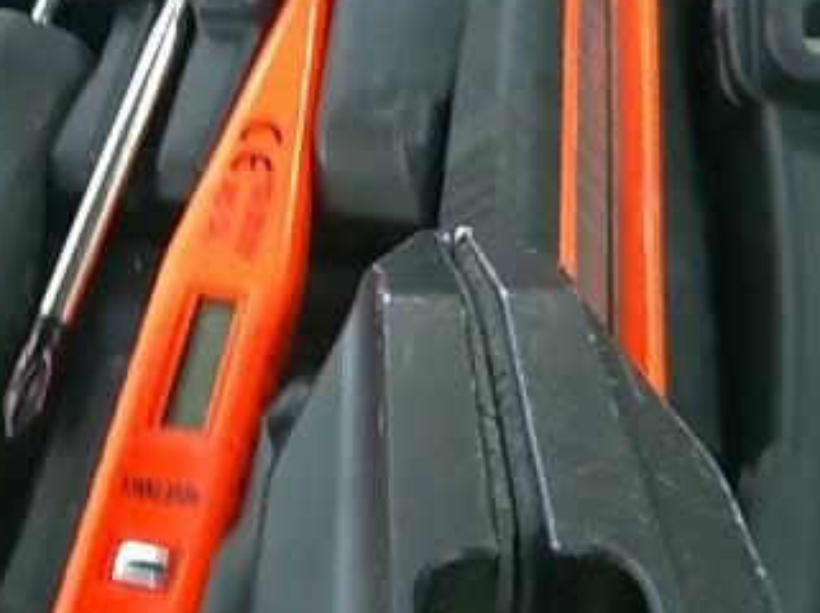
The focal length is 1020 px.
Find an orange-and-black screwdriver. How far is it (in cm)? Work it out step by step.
Location: (215, 333)
Edges: (143, 322), (285, 364)
Size in the image = sqrt((285 - 143)^2 + (364 - 322)^2) = 148 px
Real size: about 1.8 cm
Depth = focal length * real size / size in the image = 1020 * 1.8 / 148 = 12.4 cm
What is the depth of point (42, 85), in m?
0.147
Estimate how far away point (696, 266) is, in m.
0.124
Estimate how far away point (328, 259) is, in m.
0.137
